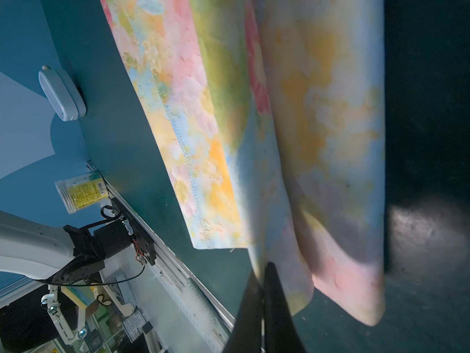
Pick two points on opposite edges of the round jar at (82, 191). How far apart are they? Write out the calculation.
True size ≈ 7.6 cm
Opposite edges: (76, 176), (89, 205)
Size in the image = sqrt((89 - 76)^2 + (205 - 176)^2) = 32 px
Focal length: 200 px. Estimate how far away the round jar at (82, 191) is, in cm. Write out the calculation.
Distance = focal length * true size / size in the image = 200 * 7.6 / 32 = 47.5 cm
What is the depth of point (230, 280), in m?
0.24
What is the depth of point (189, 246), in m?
0.28
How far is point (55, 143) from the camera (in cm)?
54.6
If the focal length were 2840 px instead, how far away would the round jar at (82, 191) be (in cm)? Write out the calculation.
Distance = focal length * true size / size in the image = 2840 * 7.6 / 32 = 674.5 cm
